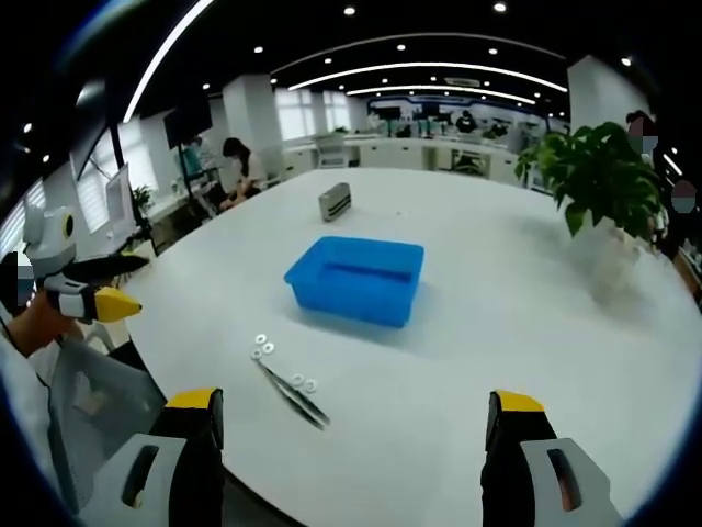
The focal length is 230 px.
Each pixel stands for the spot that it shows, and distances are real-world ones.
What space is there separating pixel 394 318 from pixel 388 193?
53.4cm

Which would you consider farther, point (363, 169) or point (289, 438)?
point (363, 169)

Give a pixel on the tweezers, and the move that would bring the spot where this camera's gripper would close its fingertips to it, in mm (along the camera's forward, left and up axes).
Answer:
(294, 396), offset (93, 66, -61)

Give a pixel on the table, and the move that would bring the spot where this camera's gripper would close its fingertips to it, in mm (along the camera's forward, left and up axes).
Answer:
(516,331), offset (121, -210, -5)

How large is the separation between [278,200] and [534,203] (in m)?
0.935

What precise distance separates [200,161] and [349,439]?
76.01 inches

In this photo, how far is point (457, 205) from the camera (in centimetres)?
58.6

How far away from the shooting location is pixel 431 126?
4.071m

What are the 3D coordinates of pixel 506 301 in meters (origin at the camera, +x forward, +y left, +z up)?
(0.290, -0.225, -0.031)

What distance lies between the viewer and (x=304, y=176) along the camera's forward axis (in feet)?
3.493

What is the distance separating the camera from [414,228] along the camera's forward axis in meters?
0.485

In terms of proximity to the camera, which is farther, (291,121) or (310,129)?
(310,129)

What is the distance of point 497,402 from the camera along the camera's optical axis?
0.262 ft

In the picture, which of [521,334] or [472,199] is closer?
[521,334]

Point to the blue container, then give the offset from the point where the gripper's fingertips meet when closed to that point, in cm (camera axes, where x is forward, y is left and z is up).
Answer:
(357,278), offset (23.8, -0.1, 6.5)

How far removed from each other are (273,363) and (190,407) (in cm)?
19.0

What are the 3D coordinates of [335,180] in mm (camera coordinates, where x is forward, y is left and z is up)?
(904, 77, 415)

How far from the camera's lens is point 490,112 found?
3207 mm

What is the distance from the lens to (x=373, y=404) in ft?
0.674

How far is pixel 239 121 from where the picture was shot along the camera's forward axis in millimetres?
2801
